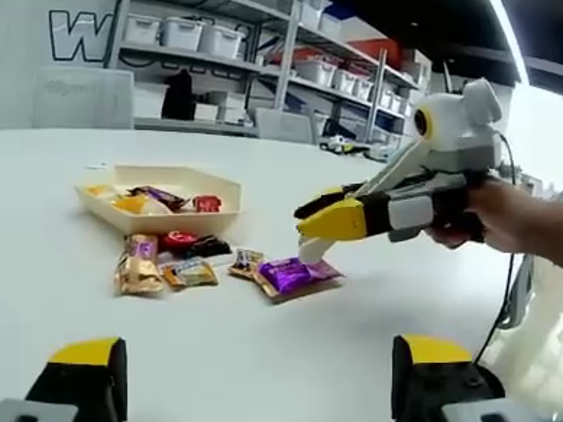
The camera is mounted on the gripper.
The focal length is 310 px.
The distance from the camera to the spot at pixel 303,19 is 2634 mm.
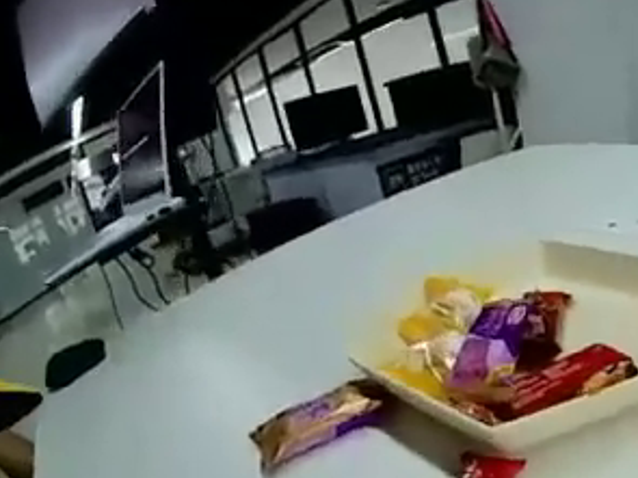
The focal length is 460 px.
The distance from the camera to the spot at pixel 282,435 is 242 mm.
